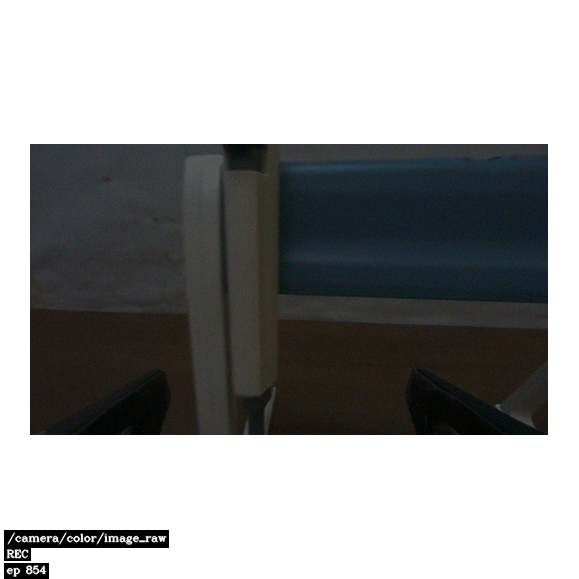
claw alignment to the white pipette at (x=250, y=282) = 1.9 cm to the left and 2.1 cm up
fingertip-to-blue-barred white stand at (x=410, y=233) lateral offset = 6.4 cm to the right
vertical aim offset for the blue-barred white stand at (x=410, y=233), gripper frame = 3.7 cm up
